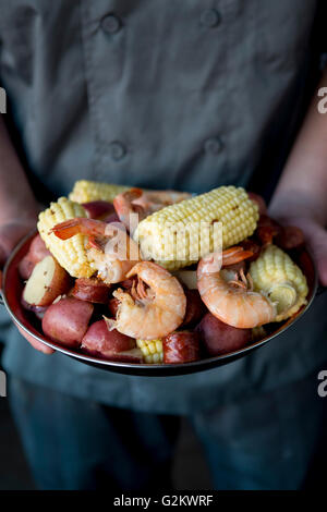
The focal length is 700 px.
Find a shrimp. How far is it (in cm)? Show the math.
Pixel: (104, 246)
Edge pixels: (67, 220), (131, 267)
Size in the image = √((131 - 67)² + (267 - 220)²) = 79 px
Real size ≈ 6.6 cm
Depth = focal length · real size / size in the image = 700 · 6.6 / 79 = 58.5 cm
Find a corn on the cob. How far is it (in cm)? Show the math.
Pixel: (197, 227)
Edge pixels: (141, 247), (256, 205)
Size in the image = √((256 - 141)² + (247 - 205)²) = 122 px
Real size ≈ 10.7 cm
Depth = focal length · real size / size in the image = 700 · 10.7 / 122 = 61.4 cm
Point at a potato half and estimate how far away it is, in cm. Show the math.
Pixel: (46, 282)
Edge pixels: (29, 303), (59, 265)
Size in the image = √((59 - 29)² + (303 - 265)²) = 48 px
Real size ≈ 4.1 cm
Depth = focal length · real size / size in the image = 700 · 4.1 / 48 = 59.8 cm
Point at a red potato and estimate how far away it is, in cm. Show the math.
Pixel: (110, 343)
Edge pixels: (85, 334), (141, 355)
Size in the image = √((141 - 85)² + (355 - 334)²) = 60 px
Real size ≈ 4.8 cm
Depth = focal length · real size / size in the image = 700 · 4.8 / 60 = 56.0 cm
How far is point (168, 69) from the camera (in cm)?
71.2
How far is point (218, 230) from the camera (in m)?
0.61
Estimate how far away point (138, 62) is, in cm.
70.5
